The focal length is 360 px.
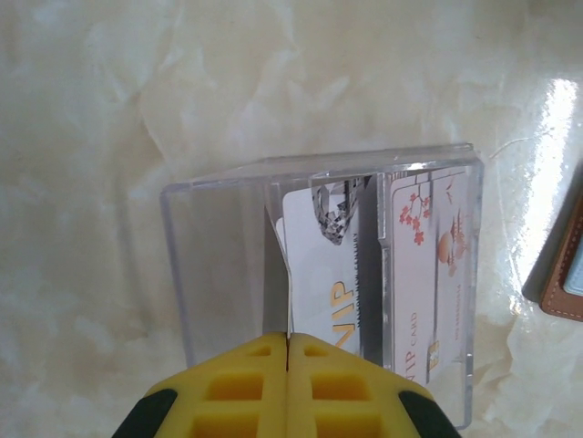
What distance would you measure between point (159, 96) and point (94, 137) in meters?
0.038

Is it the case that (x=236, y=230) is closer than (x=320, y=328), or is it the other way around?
(x=320, y=328)

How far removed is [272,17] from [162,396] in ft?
0.483

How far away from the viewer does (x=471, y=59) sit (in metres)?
0.147

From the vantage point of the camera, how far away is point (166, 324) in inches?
7.44

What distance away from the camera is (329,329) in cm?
13.7

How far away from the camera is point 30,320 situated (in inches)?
7.72

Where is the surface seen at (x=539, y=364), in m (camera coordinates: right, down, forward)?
(0.127, 0.071, 0.176)

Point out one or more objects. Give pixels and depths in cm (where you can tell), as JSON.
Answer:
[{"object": "blossom-printed card", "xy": [428, 274], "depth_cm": 14.1}, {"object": "clear tray", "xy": [219, 187]}, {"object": "tilted card", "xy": [319, 274], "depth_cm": 12.9}]

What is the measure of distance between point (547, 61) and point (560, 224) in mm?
70

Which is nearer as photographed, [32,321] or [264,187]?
[264,187]

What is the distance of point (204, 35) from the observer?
15.4 cm

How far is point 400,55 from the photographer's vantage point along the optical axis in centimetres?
14.9

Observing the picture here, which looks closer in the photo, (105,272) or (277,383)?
(277,383)

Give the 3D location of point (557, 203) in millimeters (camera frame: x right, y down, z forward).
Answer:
(121, -8, 158)

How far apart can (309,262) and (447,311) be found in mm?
71

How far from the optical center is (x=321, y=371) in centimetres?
7.1

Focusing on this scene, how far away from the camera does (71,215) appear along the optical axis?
179mm
